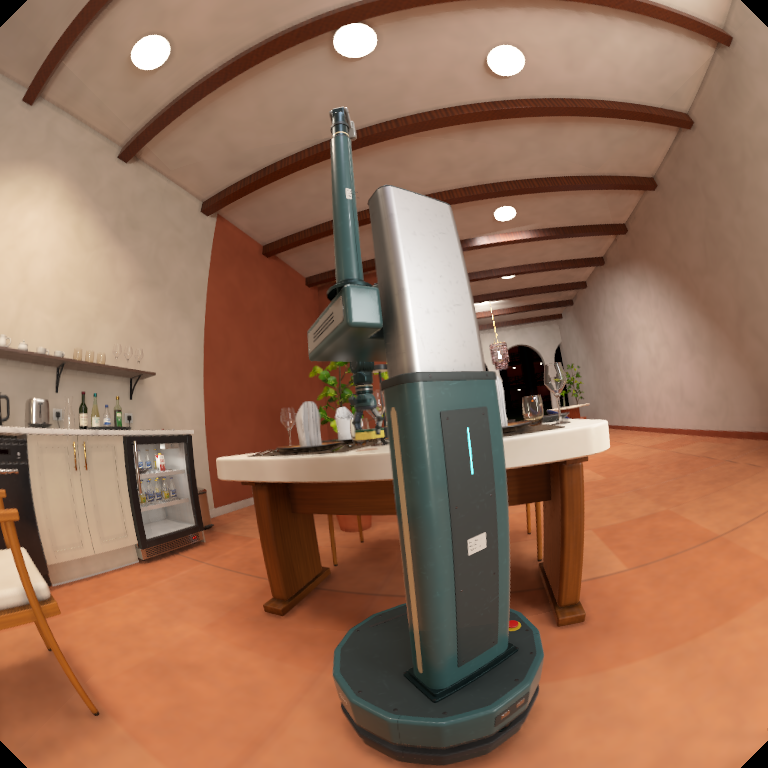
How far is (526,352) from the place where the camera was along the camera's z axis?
141.707ft

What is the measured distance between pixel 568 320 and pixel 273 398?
28.624 feet

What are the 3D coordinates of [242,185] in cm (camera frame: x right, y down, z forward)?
(-159.7, -224.0, 282.8)

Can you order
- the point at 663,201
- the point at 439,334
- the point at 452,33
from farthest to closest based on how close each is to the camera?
the point at 663,201 > the point at 452,33 > the point at 439,334

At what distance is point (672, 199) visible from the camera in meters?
2.44

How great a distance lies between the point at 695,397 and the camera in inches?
115.17

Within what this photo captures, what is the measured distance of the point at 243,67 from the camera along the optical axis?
138.0cm

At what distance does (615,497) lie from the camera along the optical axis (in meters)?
1.92

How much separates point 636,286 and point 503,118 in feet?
13.12

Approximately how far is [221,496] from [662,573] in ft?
12.16

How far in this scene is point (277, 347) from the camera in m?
4.51

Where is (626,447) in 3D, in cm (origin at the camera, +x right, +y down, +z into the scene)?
(359.7, 94.2, 365.9)

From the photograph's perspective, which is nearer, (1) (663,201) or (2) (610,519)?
(2) (610,519)

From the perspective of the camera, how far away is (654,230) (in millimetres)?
3143

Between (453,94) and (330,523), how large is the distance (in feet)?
12.04

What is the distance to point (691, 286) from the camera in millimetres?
2650

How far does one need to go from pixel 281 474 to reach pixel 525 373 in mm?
47144

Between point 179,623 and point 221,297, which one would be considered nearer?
point 179,623

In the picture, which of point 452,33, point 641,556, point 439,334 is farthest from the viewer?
point 452,33

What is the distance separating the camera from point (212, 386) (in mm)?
3146

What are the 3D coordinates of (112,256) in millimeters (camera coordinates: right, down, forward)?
(-2425, -1139, 1919)

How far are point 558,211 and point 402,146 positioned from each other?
2768mm

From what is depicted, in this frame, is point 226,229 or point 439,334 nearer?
point 439,334
